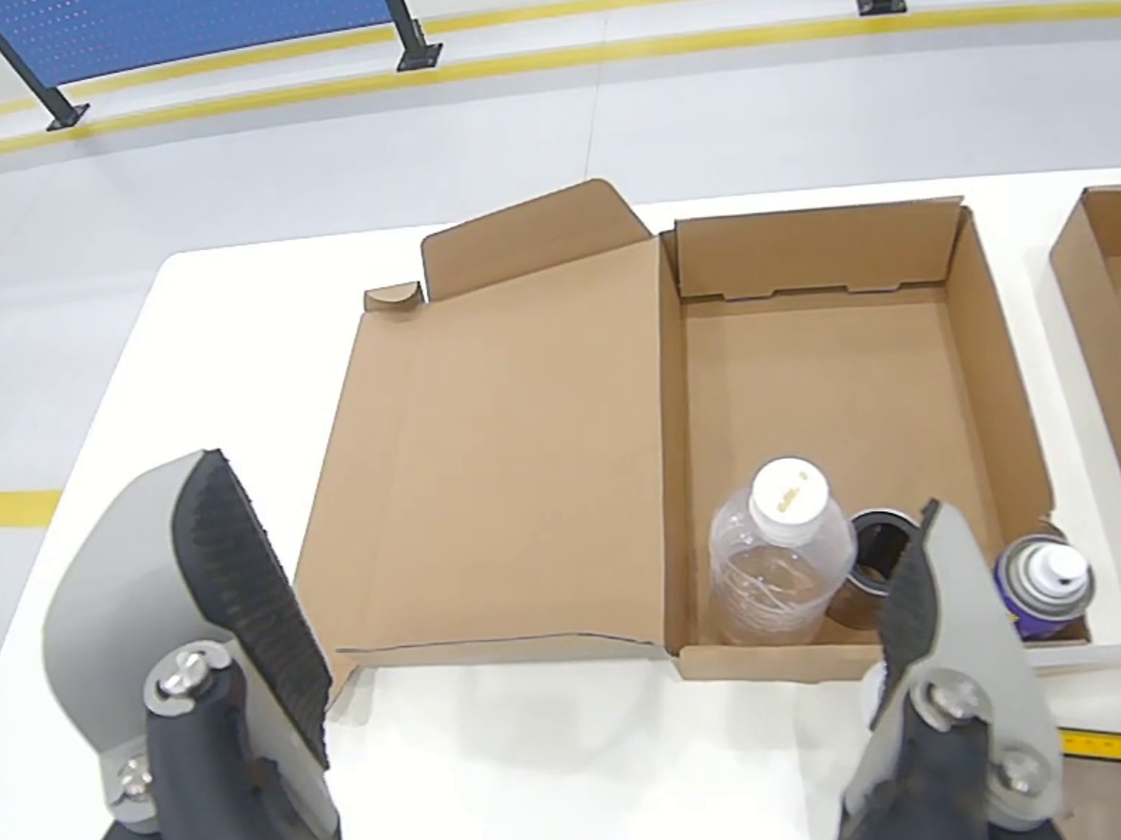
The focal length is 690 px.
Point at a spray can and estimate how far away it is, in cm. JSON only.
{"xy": [1050, 583], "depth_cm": 31.4}
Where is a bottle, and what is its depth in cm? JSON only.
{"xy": [778, 560], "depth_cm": 29.6}
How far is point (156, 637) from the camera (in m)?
0.087
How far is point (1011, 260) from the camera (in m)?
0.525
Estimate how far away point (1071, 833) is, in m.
0.353
